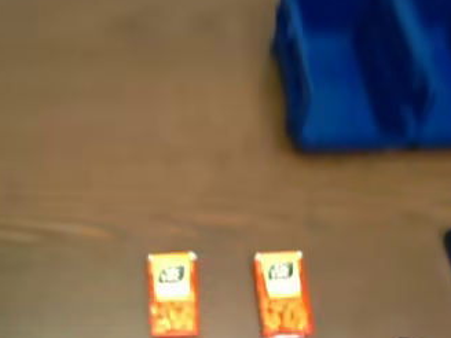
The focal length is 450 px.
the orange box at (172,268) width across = 3.6 centimeters.
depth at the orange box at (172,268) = 34.8 centimeters.
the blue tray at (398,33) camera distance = 37.7 centimeters.
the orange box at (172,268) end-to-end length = 6.3 centimeters.
